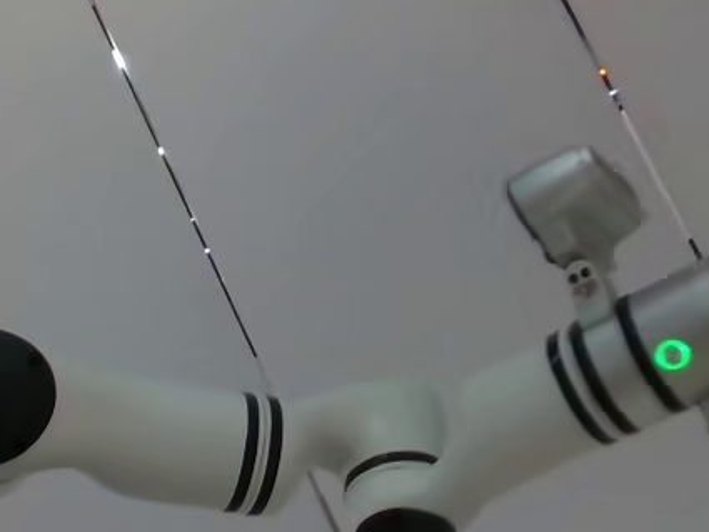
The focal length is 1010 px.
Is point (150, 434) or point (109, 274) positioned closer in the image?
point (150, 434)

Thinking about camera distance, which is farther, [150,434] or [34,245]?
[34,245]

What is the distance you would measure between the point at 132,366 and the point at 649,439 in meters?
0.453

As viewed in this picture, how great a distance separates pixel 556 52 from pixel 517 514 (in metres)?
0.415

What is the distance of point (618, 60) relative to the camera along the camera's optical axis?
0.926 meters

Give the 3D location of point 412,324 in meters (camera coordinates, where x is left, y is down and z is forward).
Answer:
(-0.051, 0.051, 0.880)

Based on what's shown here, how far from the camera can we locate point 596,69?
937mm

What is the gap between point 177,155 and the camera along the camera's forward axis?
2.882 feet

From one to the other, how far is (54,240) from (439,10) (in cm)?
40.3

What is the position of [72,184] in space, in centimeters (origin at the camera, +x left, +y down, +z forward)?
(24.1, -7.0, 86.0)

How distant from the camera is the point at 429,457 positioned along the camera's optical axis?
492 mm

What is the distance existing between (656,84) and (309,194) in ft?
1.044

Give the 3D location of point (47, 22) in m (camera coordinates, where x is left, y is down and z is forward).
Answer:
(0.268, -0.213, 0.885)

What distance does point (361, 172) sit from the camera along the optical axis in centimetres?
90.0

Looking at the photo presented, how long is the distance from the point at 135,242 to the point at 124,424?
405 mm

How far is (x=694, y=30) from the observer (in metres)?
0.897

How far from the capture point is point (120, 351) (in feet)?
2.747

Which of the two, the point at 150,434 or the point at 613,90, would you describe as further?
the point at 613,90

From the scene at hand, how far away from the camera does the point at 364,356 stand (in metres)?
0.871

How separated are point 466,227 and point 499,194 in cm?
4.3

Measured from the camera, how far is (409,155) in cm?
90.8
